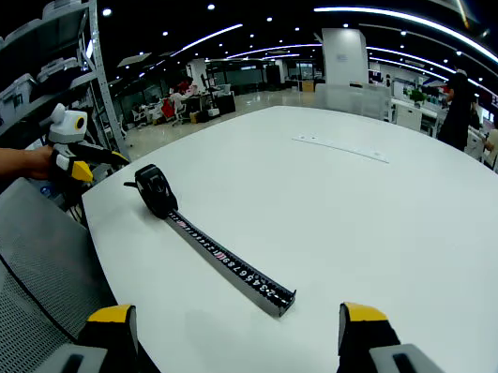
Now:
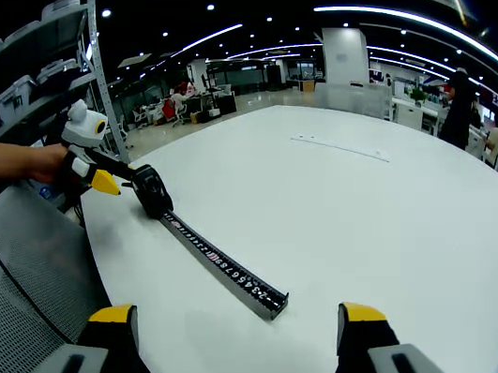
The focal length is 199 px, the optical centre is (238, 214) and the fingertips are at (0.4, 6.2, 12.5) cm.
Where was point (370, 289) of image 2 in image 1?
[372, 287]
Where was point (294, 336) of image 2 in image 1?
[300, 334]
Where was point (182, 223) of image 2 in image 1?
[187, 223]
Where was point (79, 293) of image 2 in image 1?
[83, 292]
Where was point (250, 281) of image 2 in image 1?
[258, 279]
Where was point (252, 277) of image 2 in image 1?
[260, 276]
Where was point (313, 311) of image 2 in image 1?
[319, 308]
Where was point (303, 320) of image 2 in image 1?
[308, 318]
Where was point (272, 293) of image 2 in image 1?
[279, 291]
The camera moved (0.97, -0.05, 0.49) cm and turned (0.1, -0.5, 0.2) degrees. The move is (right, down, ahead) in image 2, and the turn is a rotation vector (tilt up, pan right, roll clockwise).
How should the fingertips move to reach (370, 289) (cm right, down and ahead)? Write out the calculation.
In image 1: (372, 287)
Lens distortion: too large to triangulate
Depth ≈ 17.0 cm
Right of the camera ≈ 14.4 cm
Down from the camera ≈ 8.1 cm
Offset = (right, down, depth) − fingertips = (14.4, 8.1, 17.0) − (0.4, 6.2, 12.5) = (14.0, 1.9, 4.5) cm
Is that point where the fingertips would close? no
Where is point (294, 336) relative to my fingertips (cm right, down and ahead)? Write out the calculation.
In image 1: (300, 334)
Lens distortion: too large to triangulate
Depth ≈ 15.3 cm
Right of the camera ≈ 5.2 cm
Down from the camera ≈ 11.3 cm
Offset = (right, down, depth) − fingertips = (5.2, 11.3, 15.3) − (0.4, 6.2, 12.5) = (4.8, 5.1, 2.8) cm
Is that point where the fingertips would close? no
